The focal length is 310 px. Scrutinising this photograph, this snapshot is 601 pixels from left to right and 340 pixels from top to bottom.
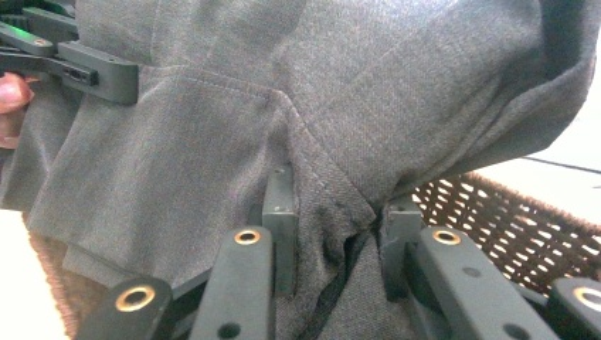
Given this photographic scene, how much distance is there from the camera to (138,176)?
144 mm

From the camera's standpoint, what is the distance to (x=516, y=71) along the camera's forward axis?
3.11 inches

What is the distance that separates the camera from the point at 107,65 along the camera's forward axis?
0.145 m

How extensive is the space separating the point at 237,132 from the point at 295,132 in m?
0.039

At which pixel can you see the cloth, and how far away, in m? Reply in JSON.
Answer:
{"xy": [355, 85], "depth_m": 0.088}

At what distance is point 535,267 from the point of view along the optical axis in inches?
9.28

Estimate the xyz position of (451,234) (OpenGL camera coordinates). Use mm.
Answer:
(35, -15, -72)

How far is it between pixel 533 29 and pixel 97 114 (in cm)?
18.9

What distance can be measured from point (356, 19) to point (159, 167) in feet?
0.341

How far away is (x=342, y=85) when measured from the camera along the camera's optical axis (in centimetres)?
9.0

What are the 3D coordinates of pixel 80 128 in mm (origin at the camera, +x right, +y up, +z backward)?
(-118, 22, -164)

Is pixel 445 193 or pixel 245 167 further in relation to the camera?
pixel 445 193

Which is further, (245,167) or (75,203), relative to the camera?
(75,203)

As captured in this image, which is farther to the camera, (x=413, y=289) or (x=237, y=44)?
(x=237, y=44)

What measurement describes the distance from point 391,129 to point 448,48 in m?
0.024

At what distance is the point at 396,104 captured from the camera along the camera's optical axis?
8.2cm

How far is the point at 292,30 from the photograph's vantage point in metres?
0.109

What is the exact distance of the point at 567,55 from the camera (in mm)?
77
